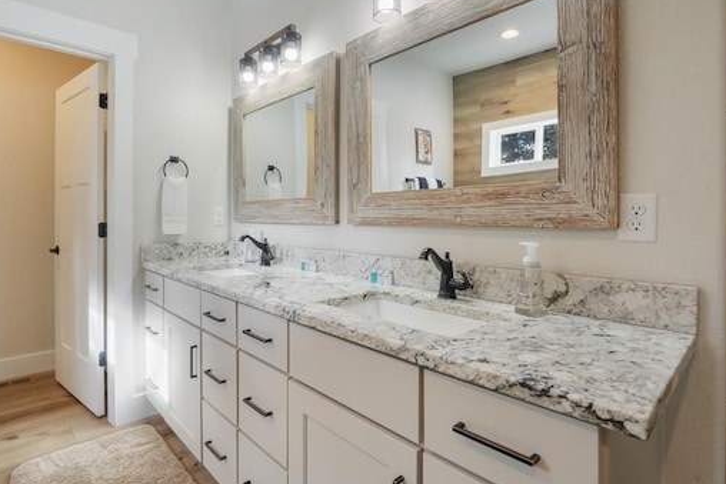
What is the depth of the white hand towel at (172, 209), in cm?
232.4
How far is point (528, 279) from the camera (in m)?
1.085
